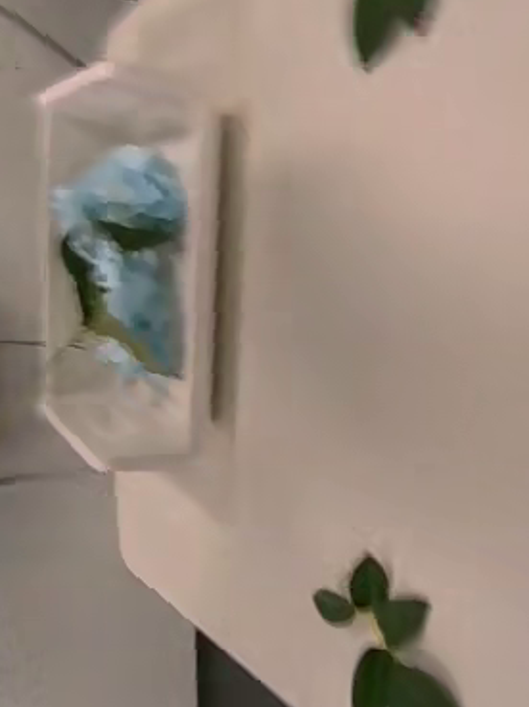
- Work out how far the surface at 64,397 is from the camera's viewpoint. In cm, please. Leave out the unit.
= 91.1
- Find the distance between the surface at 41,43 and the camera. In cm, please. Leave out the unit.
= 225.8
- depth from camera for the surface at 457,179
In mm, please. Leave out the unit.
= 444
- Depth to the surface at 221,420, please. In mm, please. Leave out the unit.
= 750
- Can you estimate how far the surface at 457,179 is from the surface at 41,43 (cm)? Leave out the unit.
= 213.5
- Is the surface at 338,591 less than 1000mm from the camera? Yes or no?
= Yes.
